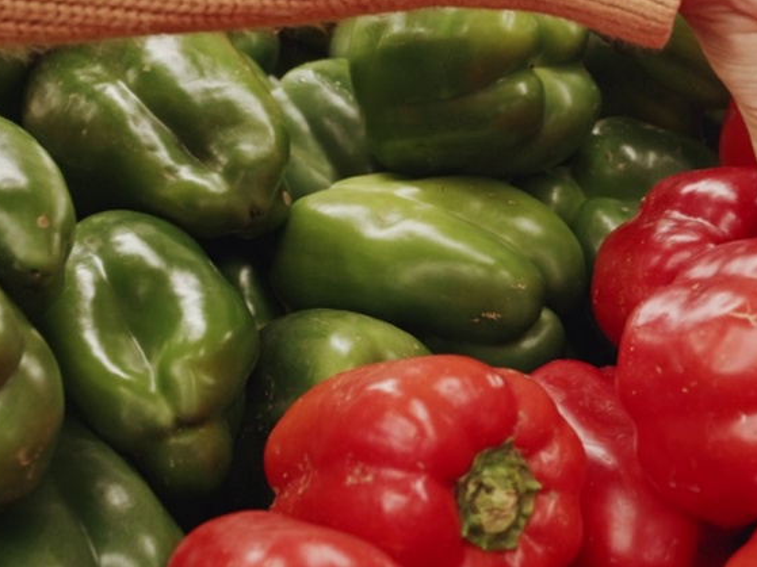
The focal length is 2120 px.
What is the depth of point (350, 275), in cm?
72.6
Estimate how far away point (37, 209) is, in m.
0.62
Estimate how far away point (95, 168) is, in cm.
70.9
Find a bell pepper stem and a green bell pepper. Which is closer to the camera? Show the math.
Bell pepper stem: at (497, 498), depth ~ 57.6 cm
Green bell pepper: at (432, 260), depth ~ 72.5 cm
Depths: 57.6 < 72.5
Closer to the camera: bell pepper stem
